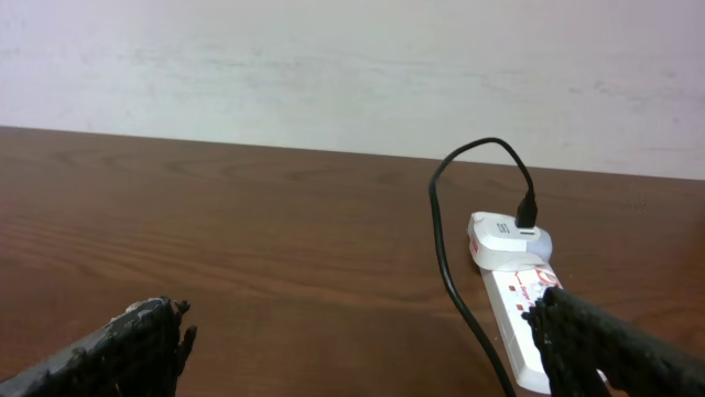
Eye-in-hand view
Which way is the white adapter seen at x=510, y=249, left or right of the gripper jaws? Reply in plain English. I'm going with right.
how far forward must the claw go to be level with the white adapter seen at x=510, y=249
Reply in plain English. 0.199 metres or so.
